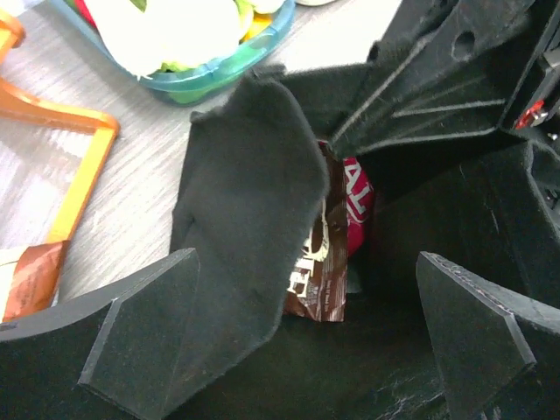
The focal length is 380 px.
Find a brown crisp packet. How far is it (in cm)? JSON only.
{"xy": [317, 290], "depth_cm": 36.7}
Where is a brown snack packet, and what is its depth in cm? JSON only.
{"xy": [0, 283], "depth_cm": 31.1}
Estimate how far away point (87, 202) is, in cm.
43.6
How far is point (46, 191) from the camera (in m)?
0.433
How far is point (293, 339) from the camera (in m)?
0.339
